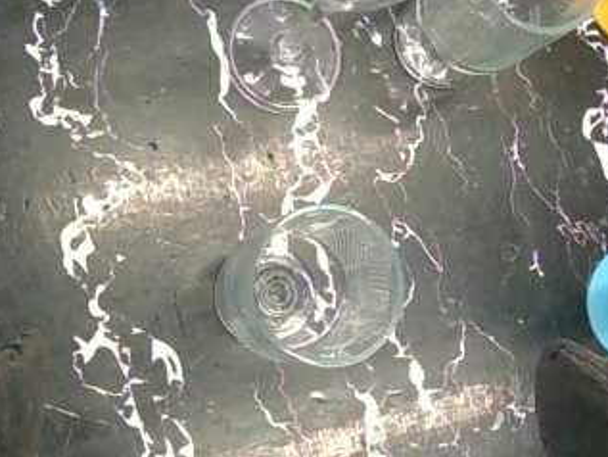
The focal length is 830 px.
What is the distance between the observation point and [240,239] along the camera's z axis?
45.0 cm

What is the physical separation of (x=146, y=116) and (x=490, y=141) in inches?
7.98

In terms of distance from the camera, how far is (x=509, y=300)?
0.490m

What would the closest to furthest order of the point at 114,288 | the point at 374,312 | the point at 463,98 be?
the point at 374,312 → the point at 114,288 → the point at 463,98

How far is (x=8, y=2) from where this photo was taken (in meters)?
0.431

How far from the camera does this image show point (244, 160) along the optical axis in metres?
0.456

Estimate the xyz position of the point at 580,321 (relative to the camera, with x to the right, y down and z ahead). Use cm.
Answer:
(16.7, 5.7, 50.2)

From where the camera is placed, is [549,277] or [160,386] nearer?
[160,386]

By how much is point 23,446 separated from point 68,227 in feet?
0.976

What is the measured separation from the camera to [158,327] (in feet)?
1.419

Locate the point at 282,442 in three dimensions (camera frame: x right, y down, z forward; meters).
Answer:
(-0.011, 0.115, 0.444)

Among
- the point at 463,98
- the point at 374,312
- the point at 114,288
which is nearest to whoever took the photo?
the point at 374,312

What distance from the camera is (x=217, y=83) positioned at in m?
0.457

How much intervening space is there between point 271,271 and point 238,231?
0.111 feet

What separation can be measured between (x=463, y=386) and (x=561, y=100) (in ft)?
0.613

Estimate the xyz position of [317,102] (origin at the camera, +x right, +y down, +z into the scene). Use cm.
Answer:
(0.8, -7.1, 47.1)

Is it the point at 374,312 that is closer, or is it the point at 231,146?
the point at 374,312

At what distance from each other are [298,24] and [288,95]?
0.042 metres

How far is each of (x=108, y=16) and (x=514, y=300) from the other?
281 millimetres

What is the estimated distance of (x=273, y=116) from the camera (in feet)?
1.520

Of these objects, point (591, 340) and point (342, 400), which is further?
point (591, 340)

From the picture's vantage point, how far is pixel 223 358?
0.441 m

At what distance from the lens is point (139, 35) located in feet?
1.469
